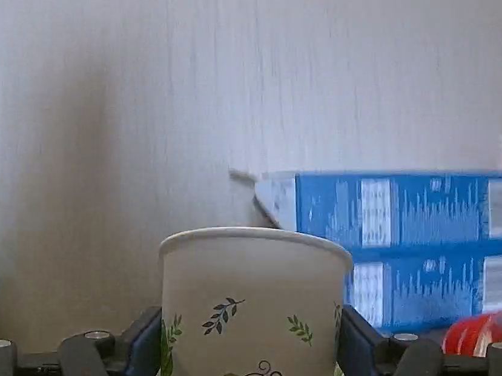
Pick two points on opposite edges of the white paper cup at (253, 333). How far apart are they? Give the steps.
Real span ≈ 4.6 cm
Endpoints: (163, 333), (336, 333)
Apparent span = 336 - 163 = 173 px
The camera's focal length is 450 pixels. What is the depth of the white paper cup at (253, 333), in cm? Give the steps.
Depth = focal length × real span / apparent span = 450 × 4.6 / 173 = 12.0 cm
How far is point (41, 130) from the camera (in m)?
0.813
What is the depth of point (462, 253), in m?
0.542
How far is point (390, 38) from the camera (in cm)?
81.9
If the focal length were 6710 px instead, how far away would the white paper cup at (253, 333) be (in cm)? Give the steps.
Depth = focal length × real span / apparent span = 6710 × 4.6 / 173 = 178.4 cm
